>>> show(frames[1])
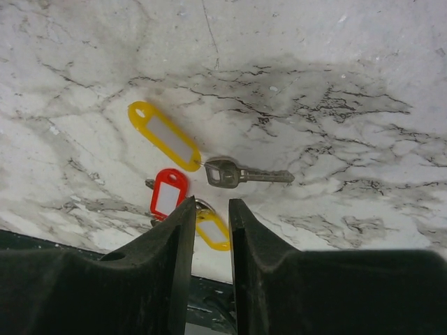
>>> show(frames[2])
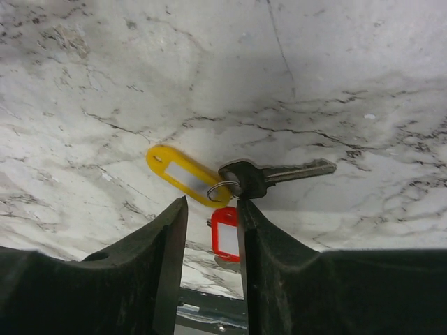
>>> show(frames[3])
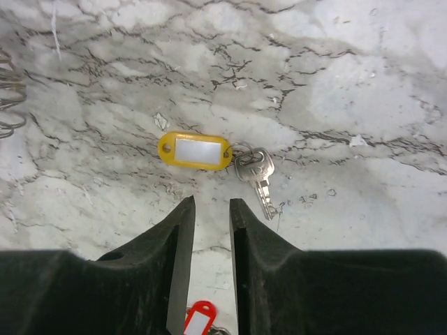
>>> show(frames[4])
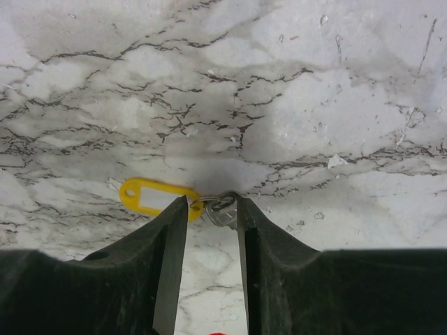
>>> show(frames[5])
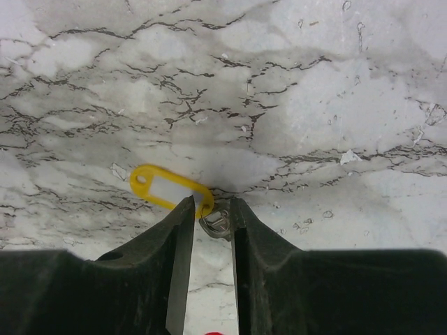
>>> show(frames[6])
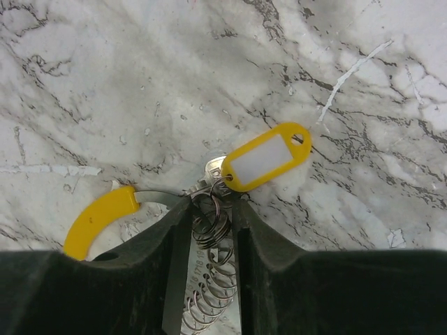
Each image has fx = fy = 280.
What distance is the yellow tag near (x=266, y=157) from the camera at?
0.141 m.
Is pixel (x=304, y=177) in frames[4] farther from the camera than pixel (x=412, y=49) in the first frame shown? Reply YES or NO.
YES.
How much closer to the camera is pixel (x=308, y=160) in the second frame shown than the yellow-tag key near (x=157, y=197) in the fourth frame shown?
0.042 m.
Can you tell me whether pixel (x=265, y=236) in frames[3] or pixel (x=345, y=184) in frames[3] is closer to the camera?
Pixel (x=265, y=236) in frames[3].
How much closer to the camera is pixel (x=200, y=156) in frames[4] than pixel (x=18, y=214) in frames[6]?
0.053 m.
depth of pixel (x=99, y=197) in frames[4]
0.161 m.
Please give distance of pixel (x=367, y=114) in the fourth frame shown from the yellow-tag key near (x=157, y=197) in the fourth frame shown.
0.121 m.
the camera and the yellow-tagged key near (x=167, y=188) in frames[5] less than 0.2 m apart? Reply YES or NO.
YES.
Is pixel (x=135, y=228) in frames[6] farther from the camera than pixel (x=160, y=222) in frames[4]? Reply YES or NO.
YES.
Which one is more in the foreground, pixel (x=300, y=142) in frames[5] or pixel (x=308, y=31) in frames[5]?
Pixel (x=308, y=31) in frames[5].
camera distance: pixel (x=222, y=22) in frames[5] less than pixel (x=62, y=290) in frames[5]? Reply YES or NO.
NO.
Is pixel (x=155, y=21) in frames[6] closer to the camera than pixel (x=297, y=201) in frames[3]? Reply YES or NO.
YES.
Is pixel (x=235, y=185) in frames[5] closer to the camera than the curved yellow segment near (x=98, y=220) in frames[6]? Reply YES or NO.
YES.
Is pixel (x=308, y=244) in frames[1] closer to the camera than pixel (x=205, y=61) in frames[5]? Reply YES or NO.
NO.
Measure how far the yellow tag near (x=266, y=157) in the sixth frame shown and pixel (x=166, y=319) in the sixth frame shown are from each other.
0.089 m.
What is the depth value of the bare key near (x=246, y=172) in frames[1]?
0.167 m.
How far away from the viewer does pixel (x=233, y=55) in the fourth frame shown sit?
0.122 m.
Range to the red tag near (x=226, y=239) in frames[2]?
0.169 m.
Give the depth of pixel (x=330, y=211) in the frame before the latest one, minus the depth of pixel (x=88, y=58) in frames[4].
0.035 m.
